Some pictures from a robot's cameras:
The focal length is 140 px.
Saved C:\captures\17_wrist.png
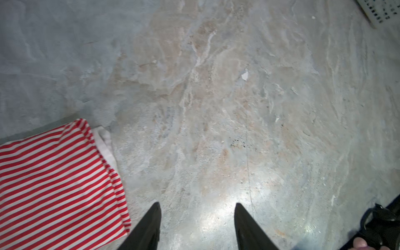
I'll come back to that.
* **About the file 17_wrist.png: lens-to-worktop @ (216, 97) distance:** 289mm.
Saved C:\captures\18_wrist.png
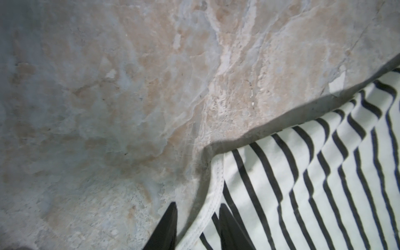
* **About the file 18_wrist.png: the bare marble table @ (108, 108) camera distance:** 108mm.
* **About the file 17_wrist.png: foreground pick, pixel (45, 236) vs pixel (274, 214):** Pixel (45, 236).
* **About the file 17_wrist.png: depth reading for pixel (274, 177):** 289mm.
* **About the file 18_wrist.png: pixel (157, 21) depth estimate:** 104mm.
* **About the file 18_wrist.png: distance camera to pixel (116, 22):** 101mm.
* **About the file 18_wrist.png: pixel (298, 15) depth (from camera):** 114mm.
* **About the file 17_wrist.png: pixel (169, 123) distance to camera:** 268mm.
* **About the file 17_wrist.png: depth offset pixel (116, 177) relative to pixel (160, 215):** 141mm.
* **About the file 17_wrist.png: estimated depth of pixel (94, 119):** 250mm.
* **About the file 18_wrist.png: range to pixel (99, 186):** 115mm.
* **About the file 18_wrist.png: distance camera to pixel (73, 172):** 111mm.
